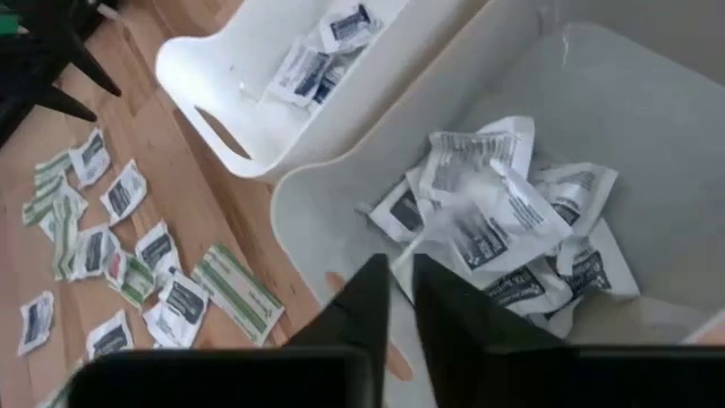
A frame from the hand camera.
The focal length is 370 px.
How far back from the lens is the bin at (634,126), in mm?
About 177 mm.
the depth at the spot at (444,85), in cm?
About 17.7 cm.
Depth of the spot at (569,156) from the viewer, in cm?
About 18.5 cm.
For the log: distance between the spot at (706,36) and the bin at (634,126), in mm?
About 42 mm.
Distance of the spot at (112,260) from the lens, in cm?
About 32.6 cm.
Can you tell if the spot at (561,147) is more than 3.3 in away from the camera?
Yes.
